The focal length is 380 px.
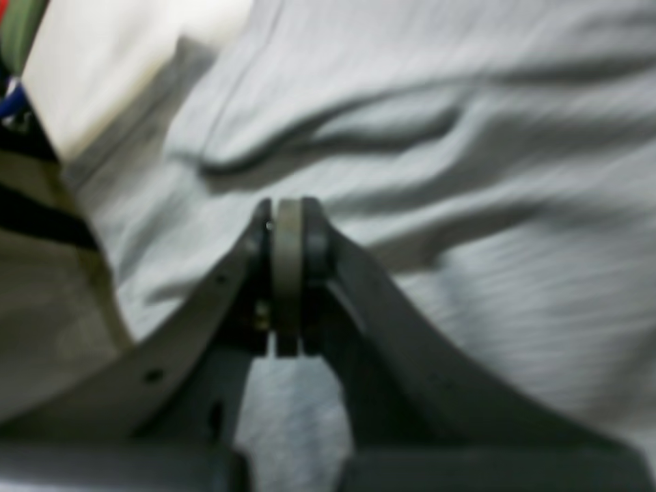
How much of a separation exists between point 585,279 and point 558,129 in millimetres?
51

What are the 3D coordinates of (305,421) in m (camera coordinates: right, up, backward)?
(-0.011, -0.080, -0.171)

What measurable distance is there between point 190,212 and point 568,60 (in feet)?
0.63

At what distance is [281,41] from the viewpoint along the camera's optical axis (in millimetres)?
197

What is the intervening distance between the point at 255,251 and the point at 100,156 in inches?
9.91

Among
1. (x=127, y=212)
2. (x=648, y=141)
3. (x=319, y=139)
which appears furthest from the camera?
(x=127, y=212)

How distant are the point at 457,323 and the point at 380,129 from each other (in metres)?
0.09

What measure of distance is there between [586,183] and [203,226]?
0.587ft

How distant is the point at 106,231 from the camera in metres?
0.26

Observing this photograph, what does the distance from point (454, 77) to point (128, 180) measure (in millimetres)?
218

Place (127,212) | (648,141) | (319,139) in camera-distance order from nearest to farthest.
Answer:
(648,141) < (319,139) < (127,212)

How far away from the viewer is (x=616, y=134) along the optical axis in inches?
4.96

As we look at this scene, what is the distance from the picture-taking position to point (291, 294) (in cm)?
9.3

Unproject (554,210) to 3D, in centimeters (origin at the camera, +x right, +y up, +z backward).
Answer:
(7.5, 1.2, -13.2)

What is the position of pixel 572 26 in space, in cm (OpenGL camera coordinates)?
(8.3, 7.5, -13.5)

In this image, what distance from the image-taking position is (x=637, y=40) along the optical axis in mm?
126

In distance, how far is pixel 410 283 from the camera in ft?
0.50

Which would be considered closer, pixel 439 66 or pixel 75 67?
pixel 439 66

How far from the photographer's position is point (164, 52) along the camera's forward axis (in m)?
0.25

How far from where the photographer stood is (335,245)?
0.10 m

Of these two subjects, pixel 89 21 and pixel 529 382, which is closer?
pixel 529 382

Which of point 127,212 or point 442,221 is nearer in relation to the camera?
point 442,221

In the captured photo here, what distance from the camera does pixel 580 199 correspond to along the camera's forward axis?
129 millimetres
